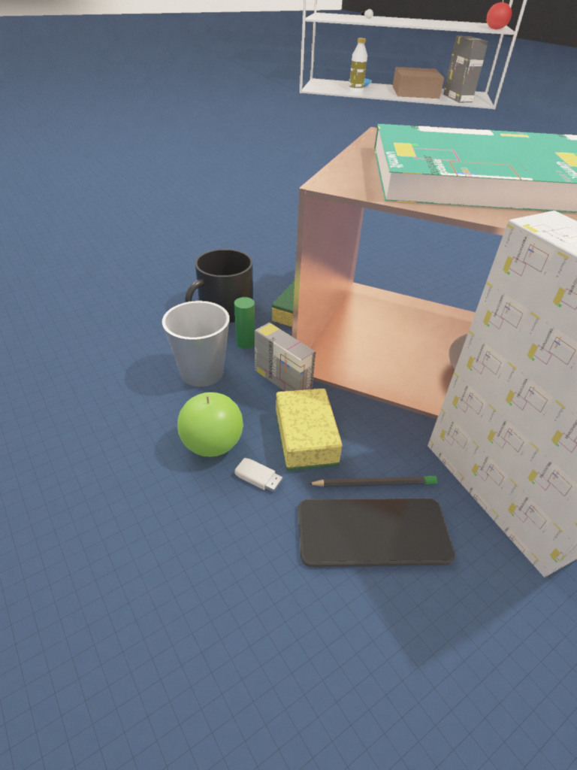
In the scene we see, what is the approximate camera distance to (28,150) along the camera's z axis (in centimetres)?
130.6

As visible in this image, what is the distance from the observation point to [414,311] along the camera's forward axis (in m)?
0.770

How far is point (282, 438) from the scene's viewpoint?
543 millimetres

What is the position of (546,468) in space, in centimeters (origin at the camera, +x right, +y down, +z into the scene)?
(22.5, 7.2, 41.3)

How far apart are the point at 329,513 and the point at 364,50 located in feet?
6.690

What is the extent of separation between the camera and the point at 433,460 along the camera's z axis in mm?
552

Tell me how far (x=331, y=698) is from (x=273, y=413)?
0.313 m

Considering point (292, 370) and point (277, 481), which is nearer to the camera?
point (277, 481)

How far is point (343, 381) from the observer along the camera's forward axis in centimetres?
63.8

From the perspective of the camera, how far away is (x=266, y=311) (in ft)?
2.516

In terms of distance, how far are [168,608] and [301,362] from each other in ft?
0.979

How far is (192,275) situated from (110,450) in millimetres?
403

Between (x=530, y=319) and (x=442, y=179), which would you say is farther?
(x=442, y=179)

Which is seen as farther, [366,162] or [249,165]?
[249,165]

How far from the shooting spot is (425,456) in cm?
55.6

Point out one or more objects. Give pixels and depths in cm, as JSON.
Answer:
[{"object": "mug", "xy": [222, 285], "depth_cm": 69.4}, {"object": "cylinder", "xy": [245, 322], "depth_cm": 66.3}]

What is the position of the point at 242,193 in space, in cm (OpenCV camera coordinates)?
(-11.0, -45.7, 113.2)

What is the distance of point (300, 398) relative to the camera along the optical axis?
568 millimetres
